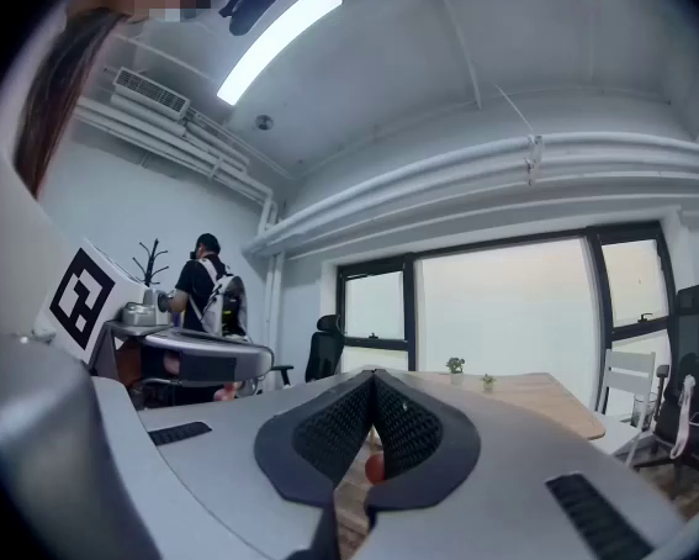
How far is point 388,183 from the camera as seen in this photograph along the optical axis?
43.13 inches

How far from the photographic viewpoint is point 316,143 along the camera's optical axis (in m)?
2.052

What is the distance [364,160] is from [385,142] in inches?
12.06

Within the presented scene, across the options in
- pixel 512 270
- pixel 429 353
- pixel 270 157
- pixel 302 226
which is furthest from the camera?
pixel 270 157

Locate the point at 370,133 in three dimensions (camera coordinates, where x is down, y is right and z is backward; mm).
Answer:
(-1724, 202, -1858)

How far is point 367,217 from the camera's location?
1512 mm

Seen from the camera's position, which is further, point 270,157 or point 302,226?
point 270,157

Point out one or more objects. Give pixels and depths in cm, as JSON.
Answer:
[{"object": "table", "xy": [531, 392], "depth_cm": 55.3}]

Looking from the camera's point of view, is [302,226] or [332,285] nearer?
[302,226]

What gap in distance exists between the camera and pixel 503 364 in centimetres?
112.0

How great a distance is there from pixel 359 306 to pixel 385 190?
1.295m

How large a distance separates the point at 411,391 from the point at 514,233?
1.707 meters

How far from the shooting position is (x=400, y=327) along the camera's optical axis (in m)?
1.727

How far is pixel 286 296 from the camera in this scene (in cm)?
244.6

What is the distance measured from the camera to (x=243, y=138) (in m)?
1.914

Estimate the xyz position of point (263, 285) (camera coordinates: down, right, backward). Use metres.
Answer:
(0.076, -1.213, -2.537)

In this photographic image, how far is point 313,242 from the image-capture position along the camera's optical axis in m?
2.198

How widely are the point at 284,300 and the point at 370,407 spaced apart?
2.542 metres
